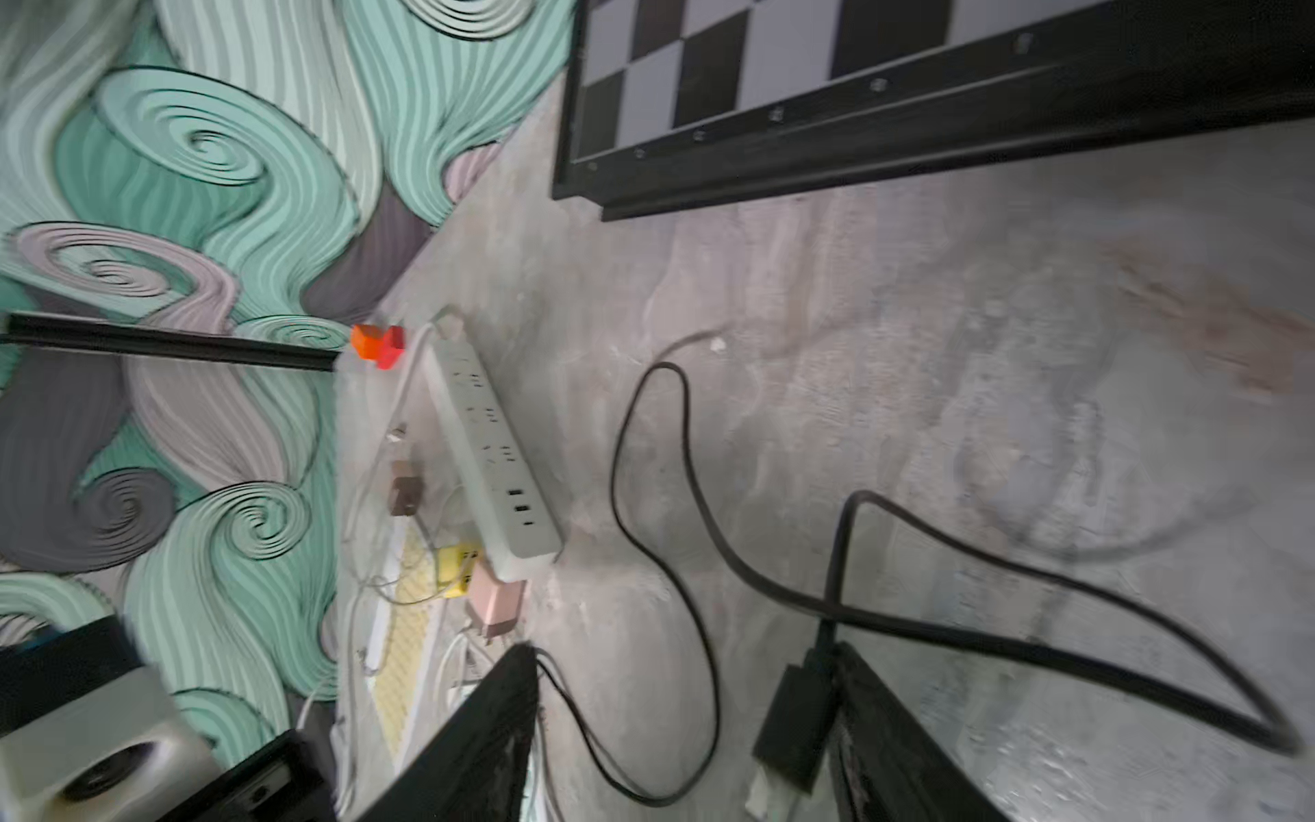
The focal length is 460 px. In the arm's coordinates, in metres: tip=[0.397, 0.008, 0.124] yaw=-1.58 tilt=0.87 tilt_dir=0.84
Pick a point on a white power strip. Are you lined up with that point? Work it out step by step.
White power strip: pixel (490, 457)
Where the gripper would land, going straight down: (881, 556)
Gap right in the image ≈ -0.273 m
Gap up in the image ≈ 0.031 m
Image right, in the arm's axes = (cos(yaw), sin(yaw)) = (cos(-1.58), sin(-1.58)) = (-0.009, -1.000)
Image up, in the arm's axes = (-sin(yaw), cos(yaw)) = (1.000, -0.009)
Move = gap right × image right + gap up × image up = -0.273 × (-0.009, -1.000) + 0.031 × (1.000, -0.009) = (0.033, 0.273) m
New position = tip + move = (0.397, 0.008) + (0.033, 0.273) = (0.430, 0.281) m
Length of the move = √(0.033² + 0.273²) = 0.275 m
Lined up (within 0.02 m)? 0.275 ≥ 0.02, so no
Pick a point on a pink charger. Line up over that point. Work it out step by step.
Pink charger: pixel (494, 602)
Where the gripper would land, going straight down: (881, 556)
Gap right in the image ≈ -0.276 m
Gap up in the image ≈ -0.072 m
Image right, in the arm's axes = (cos(yaw), sin(yaw)) = (cos(-1.58), sin(-1.58)) = (-0.009, -1.000)
Image up, in the arm's axes = (-sin(yaw), cos(yaw)) = (1.000, -0.009)
Move = gap right × image right + gap up × image up = -0.276 × (-0.009, -1.000) + (-0.072) × (1.000, -0.009) = (-0.070, 0.277) m
New position = tip + move = (0.397, 0.008) + (-0.070, 0.277) = (0.327, 0.285) m
Length of the move = √((-0.070)² + 0.277²) = 0.286 m
Lined up before moving (within 0.02 m)? 0.286 ≥ 0.02, so no
